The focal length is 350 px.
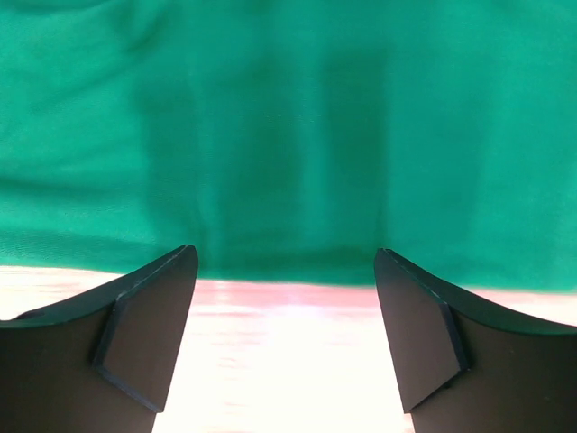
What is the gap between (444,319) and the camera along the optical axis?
0.085 metres

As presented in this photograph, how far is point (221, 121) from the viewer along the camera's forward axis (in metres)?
0.141

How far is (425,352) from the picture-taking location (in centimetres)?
9.6

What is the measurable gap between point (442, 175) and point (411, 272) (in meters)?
0.054

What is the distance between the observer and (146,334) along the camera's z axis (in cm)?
10.1

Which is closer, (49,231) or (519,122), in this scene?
(519,122)

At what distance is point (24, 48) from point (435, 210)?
0.579 feet

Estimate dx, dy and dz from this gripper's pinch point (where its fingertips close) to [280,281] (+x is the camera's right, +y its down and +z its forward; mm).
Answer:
(-1, 13, 18)

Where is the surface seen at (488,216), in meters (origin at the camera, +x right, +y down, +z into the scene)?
(0.086, 0.000, 0.152)

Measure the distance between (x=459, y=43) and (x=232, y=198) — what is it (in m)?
0.106

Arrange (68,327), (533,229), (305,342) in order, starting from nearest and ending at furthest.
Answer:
(68,327) → (533,229) → (305,342)

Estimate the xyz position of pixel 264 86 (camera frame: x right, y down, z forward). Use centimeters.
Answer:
(-1.0, -5.0, 13.6)

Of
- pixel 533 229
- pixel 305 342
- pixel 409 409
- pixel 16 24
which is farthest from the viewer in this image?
pixel 305 342

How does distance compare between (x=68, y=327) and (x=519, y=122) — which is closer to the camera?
(x=68, y=327)

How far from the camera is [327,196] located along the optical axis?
0.496ft

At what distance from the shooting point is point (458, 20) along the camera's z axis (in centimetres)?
12.6

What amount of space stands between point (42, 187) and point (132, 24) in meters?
0.080

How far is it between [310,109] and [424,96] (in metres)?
0.044

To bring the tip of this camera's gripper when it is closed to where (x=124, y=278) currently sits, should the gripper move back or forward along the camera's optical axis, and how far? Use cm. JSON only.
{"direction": "back", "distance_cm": 4.4}

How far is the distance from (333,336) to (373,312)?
0.96 inches

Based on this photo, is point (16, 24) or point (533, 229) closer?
point (16, 24)

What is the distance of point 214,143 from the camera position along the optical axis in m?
0.145

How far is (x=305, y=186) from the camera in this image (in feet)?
0.492

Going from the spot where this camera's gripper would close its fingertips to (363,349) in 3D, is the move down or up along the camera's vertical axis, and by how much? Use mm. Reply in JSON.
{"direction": "down", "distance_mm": 50}

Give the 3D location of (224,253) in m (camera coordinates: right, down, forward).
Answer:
(-0.030, 0.017, 0.163)

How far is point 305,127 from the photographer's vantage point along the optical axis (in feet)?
0.463

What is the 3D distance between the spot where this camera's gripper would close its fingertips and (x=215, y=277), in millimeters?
39
